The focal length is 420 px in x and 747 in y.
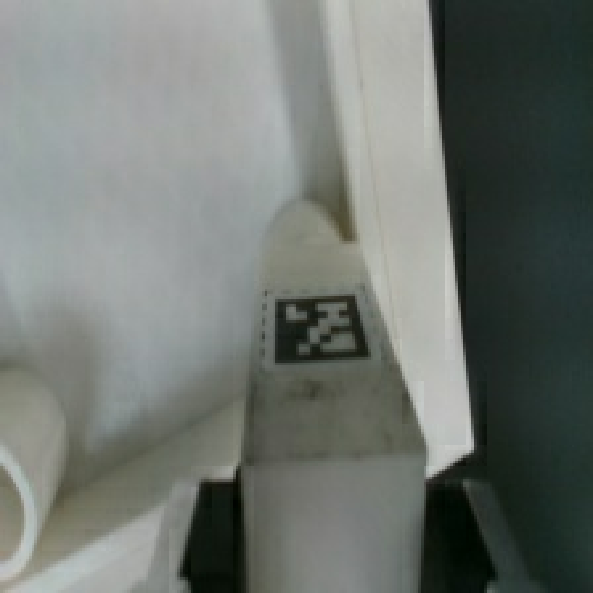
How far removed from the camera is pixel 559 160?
15.8cm

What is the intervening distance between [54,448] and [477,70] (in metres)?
0.173

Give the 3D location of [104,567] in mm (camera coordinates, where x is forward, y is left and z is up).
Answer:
(150, 70, -55)

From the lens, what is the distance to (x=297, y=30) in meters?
0.141

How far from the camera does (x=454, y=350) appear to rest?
14.0cm

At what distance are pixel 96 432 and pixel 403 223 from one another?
126mm

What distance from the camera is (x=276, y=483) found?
0.067 m

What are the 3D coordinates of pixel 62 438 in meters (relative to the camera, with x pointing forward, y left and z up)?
(0.160, 0.091, -0.031)

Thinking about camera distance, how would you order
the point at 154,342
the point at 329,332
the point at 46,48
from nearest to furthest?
1. the point at 329,332
2. the point at 46,48
3. the point at 154,342

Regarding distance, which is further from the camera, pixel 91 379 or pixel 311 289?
pixel 91 379

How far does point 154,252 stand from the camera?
0.154 meters

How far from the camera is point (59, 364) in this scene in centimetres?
16.0

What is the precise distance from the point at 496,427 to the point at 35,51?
0.192m

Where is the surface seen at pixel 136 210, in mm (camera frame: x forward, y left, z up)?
(150, 59, 16)

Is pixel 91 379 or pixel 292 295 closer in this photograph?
pixel 292 295

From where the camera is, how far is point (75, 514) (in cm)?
16.1

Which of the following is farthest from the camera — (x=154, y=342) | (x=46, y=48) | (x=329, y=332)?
(x=154, y=342)

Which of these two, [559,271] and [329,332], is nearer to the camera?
[329,332]

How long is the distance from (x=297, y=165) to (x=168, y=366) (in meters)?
0.067

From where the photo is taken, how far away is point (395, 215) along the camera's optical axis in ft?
0.424

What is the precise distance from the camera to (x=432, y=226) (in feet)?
0.428

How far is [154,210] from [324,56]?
0.221 ft

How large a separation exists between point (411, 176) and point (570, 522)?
139 mm
